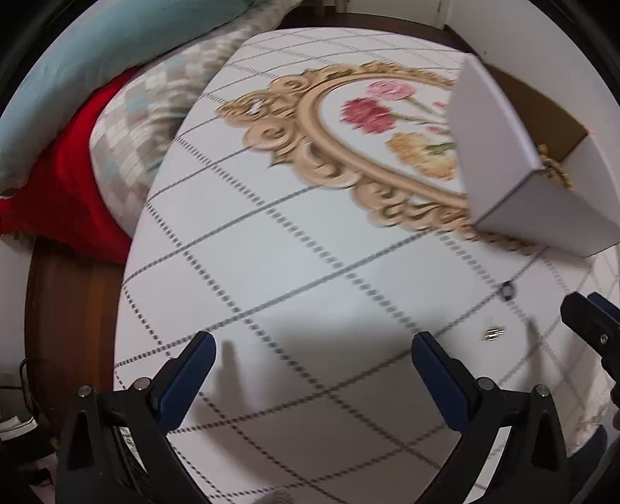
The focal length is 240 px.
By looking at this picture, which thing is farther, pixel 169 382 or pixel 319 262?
pixel 319 262

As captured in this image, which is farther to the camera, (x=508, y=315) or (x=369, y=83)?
(x=369, y=83)

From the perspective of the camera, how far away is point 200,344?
0.094 m

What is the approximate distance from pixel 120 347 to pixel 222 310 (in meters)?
0.098

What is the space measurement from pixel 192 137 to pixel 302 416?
0.228 meters

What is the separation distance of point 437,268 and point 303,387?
102 mm

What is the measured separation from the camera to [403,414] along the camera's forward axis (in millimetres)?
107

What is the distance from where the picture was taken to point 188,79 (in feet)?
0.695

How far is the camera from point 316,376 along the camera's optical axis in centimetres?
11.7

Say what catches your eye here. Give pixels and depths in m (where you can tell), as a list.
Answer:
- counter [295,271]: 0.133 m
- dark ring [507,290]

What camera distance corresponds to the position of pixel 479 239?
0.425 ft

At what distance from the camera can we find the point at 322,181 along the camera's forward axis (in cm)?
14.7

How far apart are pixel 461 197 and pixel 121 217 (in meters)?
0.345

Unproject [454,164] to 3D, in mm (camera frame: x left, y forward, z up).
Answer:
(-107, 145, 75)

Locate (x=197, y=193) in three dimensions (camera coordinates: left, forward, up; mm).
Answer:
(84, 152, 51)

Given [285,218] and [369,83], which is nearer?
[285,218]

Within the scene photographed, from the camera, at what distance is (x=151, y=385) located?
61mm

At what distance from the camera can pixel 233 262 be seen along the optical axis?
0.448ft
